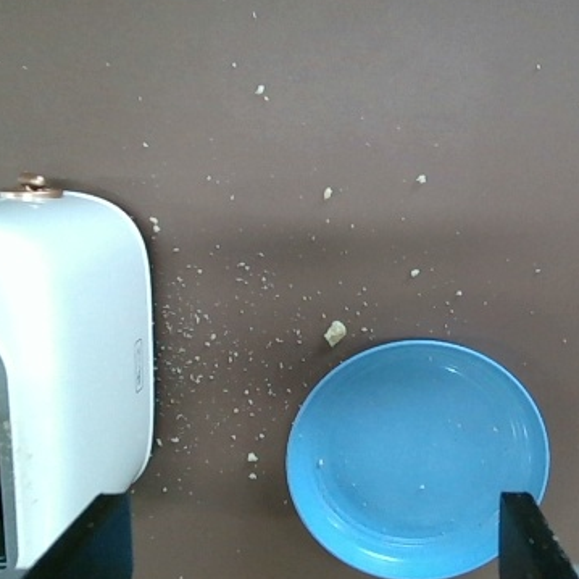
If the toaster switched sides relative to the gripper, would it end up on the camera's right?
Answer: yes
To measure how far the toaster is from the gripper, holding the tape's zero end at the gripper, which way would the tape run as seen from the camera, right or left?
Answer: left
